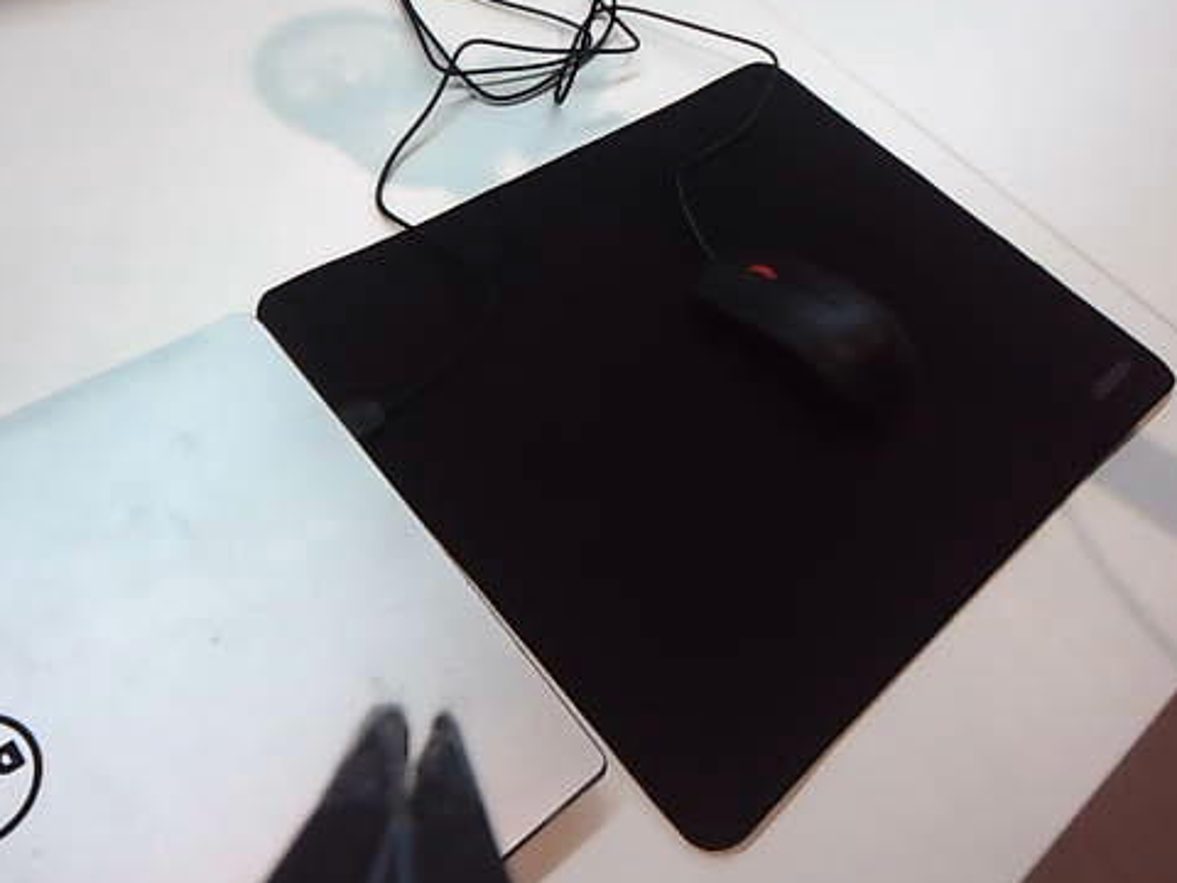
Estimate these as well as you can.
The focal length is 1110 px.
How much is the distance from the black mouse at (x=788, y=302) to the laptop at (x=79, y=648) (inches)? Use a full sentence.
The actual distance between the black mouse at (x=788, y=302) and the laptop at (x=79, y=648) is close to 12.8 inches.
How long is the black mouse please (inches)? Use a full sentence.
Judging from the image, the black mouse is about 3.9 inches long.
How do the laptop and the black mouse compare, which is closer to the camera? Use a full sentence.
Of the laptop and the black mouse, the shallower in depth is the laptop.
